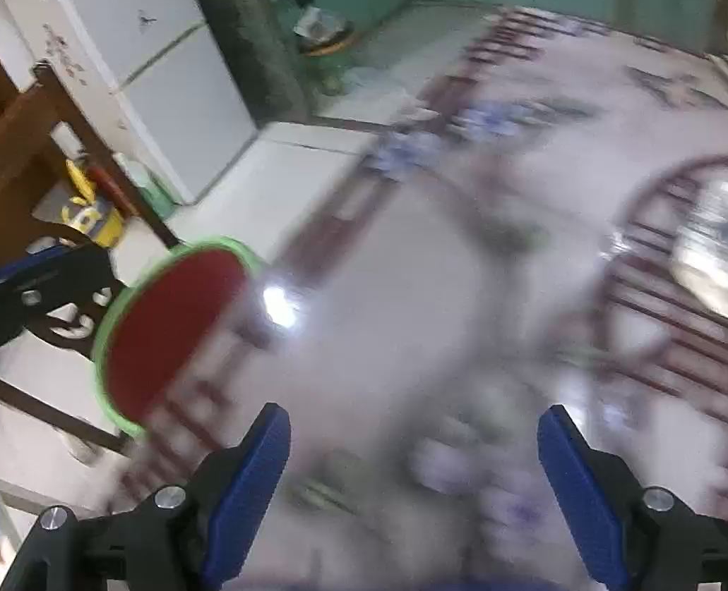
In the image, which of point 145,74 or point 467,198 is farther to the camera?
point 145,74

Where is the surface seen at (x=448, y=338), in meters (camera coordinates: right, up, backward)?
(0.054, -0.028, -0.273)

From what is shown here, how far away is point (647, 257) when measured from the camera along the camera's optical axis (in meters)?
0.264

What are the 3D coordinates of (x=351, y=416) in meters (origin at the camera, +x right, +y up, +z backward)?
(-0.008, -0.075, -0.262)

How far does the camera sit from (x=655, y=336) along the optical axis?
0.233 m

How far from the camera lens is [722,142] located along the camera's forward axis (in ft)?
0.995

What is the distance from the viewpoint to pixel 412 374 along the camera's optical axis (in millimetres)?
266

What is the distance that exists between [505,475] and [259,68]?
191.4cm

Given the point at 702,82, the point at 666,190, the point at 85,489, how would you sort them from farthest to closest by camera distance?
1. the point at 85,489
2. the point at 702,82
3. the point at 666,190

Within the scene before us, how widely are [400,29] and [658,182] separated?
2378 mm

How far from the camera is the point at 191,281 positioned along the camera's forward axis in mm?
540

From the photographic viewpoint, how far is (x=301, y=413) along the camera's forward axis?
272 millimetres

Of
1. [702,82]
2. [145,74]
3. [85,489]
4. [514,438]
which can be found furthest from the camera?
[145,74]

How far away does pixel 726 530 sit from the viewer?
0.054 m

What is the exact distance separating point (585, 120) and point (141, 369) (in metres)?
0.593

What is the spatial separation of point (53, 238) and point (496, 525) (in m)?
0.635

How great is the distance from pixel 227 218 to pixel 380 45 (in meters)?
1.335

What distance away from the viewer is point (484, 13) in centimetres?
211.9

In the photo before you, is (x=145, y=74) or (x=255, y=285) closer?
(x=255, y=285)

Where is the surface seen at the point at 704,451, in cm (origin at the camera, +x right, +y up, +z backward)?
(19.9, -9.3, -18.5)

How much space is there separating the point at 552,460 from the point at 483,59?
1.604ft

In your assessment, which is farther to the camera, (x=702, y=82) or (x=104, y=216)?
(x=104, y=216)

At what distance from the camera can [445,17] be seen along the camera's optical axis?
2171 millimetres
